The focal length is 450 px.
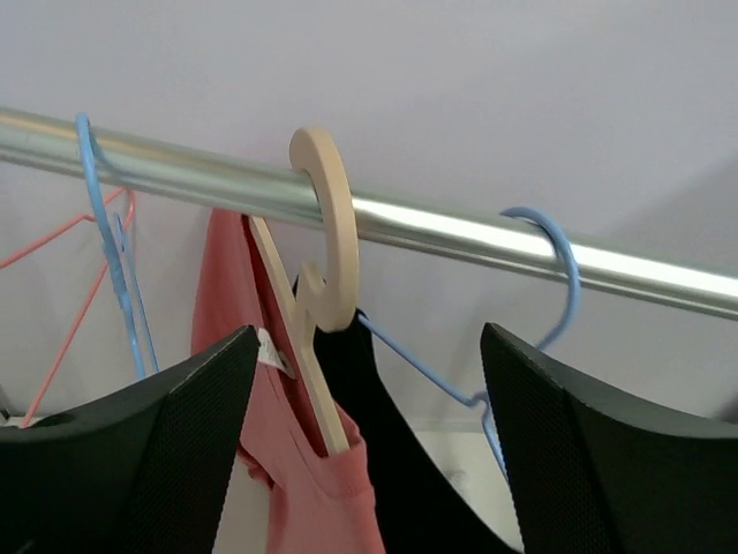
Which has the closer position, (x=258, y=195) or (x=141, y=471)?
(x=141, y=471)

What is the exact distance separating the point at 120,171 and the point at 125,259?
13.80 inches

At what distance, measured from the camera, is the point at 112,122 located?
0.378 metres

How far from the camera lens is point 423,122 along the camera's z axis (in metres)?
0.400

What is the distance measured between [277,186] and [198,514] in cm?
10.3

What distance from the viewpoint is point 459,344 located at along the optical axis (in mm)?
609

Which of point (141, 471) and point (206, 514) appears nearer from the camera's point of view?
point (141, 471)

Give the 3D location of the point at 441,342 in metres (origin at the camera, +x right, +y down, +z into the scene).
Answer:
(0.091, 0.082, 0.602)

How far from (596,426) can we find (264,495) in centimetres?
62.0

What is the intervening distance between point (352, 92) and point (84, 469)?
368 mm

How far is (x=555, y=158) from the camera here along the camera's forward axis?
0.433m

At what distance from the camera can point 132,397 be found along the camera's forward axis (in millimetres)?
88

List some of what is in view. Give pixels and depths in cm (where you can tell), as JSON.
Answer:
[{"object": "silver metal rail", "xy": [461, 237], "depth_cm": 15.9}, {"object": "beige wooden hanger", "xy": [318, 277]}]

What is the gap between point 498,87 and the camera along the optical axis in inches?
15.12

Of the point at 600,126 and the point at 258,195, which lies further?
the point at 600,126

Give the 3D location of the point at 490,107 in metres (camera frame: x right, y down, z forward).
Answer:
(0.104, -0.152, 0.396)

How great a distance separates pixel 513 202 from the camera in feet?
1.516

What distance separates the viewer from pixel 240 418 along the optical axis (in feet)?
0.423
